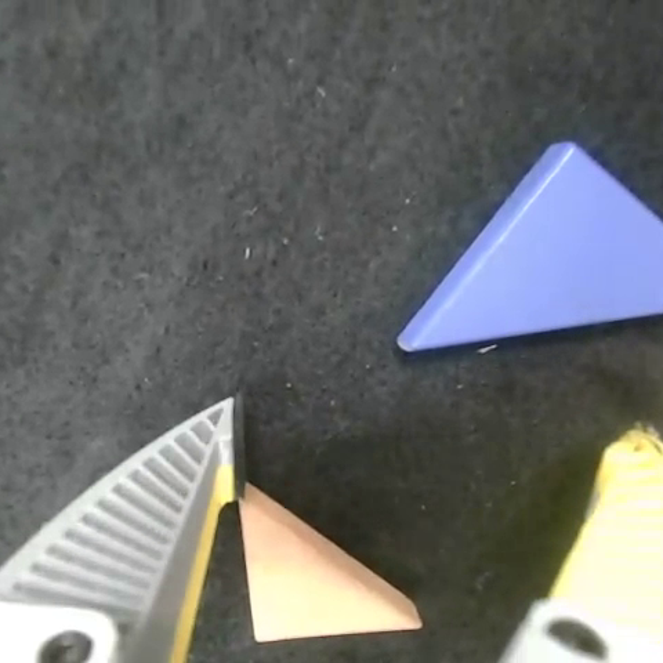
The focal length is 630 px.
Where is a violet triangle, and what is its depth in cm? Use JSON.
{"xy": [568, 264], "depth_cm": 10.9}
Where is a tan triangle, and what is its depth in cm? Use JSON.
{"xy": [312, 587], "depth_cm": 12.2}
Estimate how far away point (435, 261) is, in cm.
11.6
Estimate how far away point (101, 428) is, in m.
0.122
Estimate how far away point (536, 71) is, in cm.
11.3
